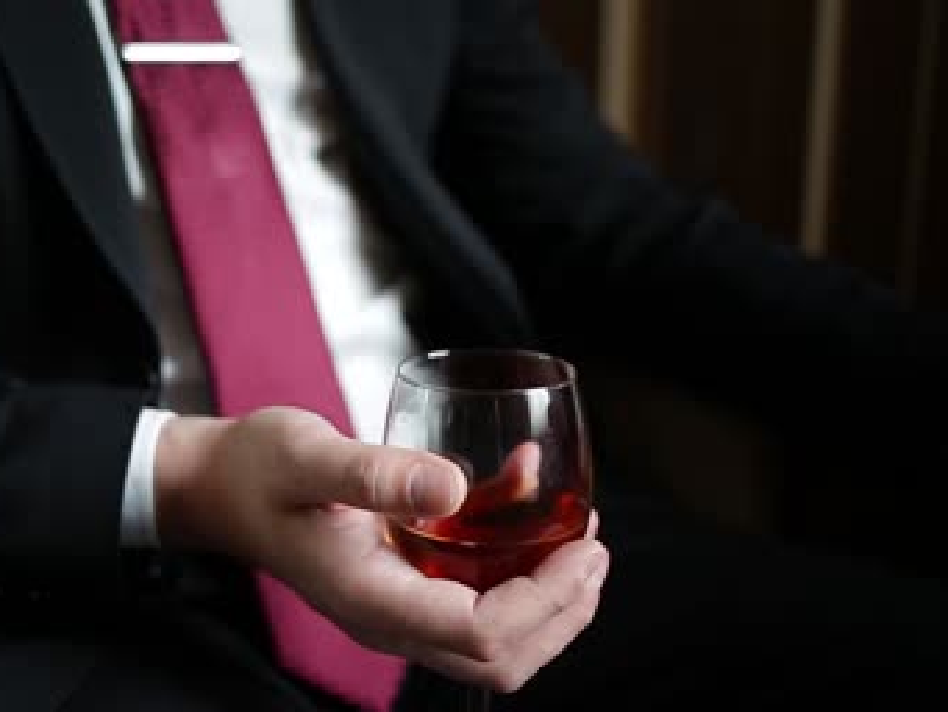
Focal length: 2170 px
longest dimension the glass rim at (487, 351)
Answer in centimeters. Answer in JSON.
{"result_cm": 7}
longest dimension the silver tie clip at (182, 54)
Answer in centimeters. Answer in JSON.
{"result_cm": 5}
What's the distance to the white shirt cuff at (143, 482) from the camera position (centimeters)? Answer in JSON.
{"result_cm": 87}
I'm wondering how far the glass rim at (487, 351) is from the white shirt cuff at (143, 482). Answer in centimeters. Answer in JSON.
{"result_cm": 15}
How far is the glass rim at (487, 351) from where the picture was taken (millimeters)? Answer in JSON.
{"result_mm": 840}
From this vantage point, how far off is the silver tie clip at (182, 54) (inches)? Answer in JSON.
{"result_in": 38}
